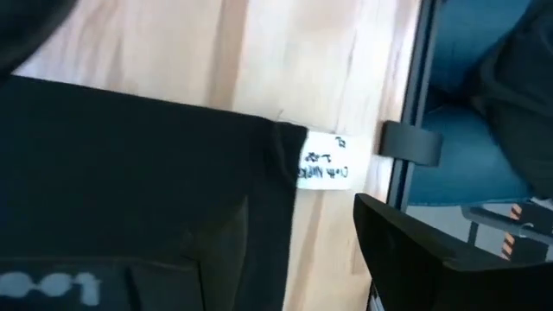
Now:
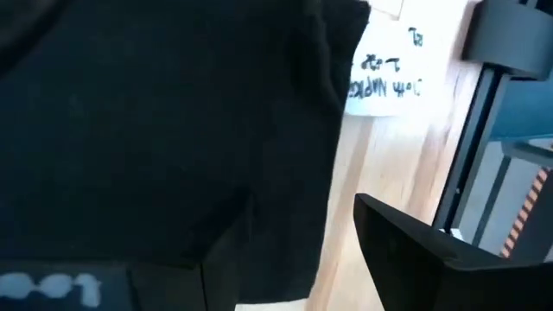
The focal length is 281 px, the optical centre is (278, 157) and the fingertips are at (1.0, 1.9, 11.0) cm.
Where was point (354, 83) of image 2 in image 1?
[300, 169]
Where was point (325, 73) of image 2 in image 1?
[282, 165]
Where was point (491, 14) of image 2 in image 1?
[392, 130]
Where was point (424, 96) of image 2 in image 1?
[349, 177]
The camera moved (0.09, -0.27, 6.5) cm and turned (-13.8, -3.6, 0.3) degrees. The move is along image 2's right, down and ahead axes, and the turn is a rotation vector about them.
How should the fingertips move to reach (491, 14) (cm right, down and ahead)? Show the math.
Same point in image 1: (392, 130)
Lens distortion: small
Corrected for the turn = (392, 130) rotated by (13.8, 3.6, -0.3) degrees = (420, 56)
Disparity in x = 420 - 491 = -71 px
Pixels from centre = 420 - 278 = 142 px
Depth = (focal length × move right - pixels from centre × move ahead) / disparity = (281 × 0.09 - 142 × 6.5) / (-71) = (25.29 - 923) / (-71) = -897.71 / (-71) = 12.6 cm
Right of the camera ≈ 9.7 cm
Down from the camera ≈ -6.5 cm
From the fingertips = (right, down, depth) - fingertips = (9.7, -6.5, 12.6) - (1.0, 1.9, 11.0) = (8.7, -8.4, 1.6) cm
Would closing now pinch that exact spot? no
